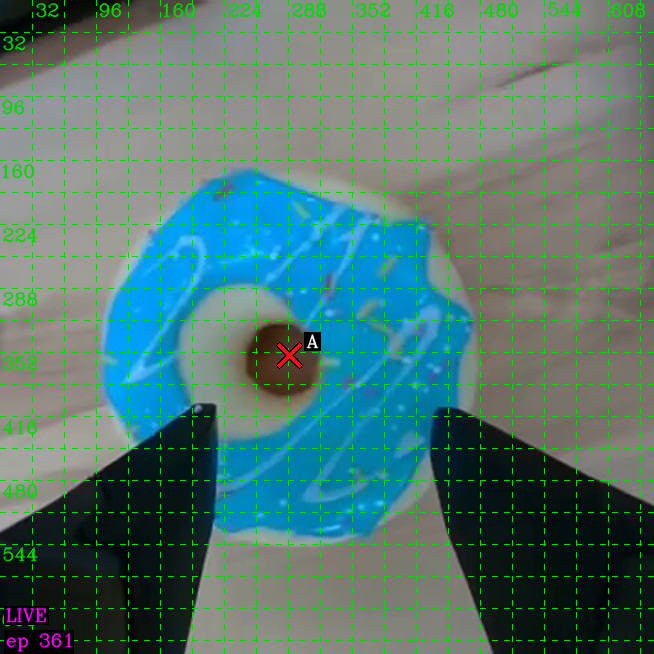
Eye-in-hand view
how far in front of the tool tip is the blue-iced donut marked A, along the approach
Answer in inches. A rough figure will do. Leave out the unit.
1

